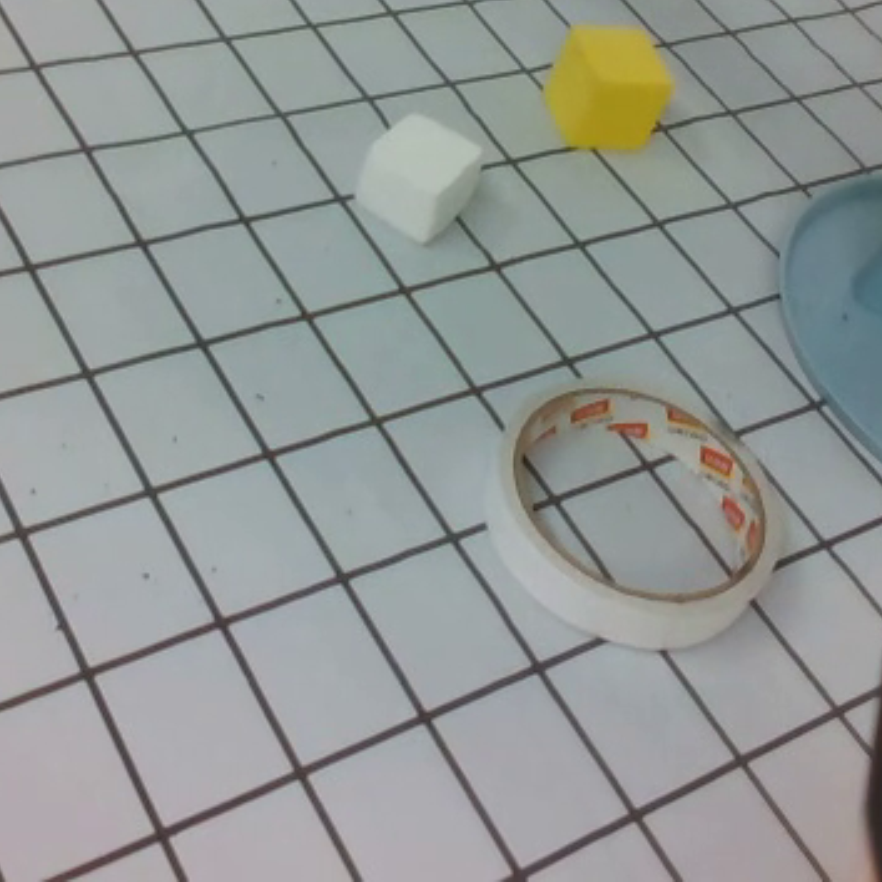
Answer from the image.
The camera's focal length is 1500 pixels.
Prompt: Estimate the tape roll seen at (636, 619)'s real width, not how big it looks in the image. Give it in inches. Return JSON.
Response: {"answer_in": 3.4}

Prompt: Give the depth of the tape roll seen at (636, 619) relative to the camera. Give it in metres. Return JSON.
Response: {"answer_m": 0.430}

